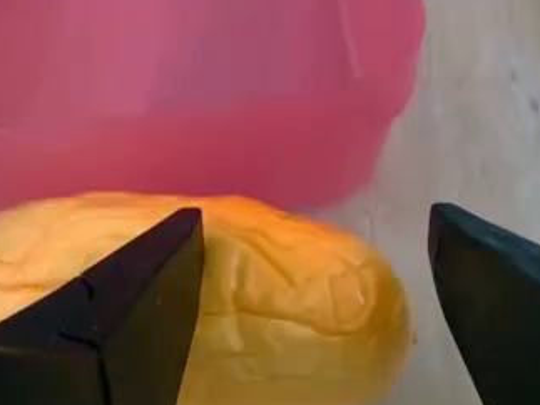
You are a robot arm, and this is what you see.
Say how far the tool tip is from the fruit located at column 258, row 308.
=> 2 centimeters
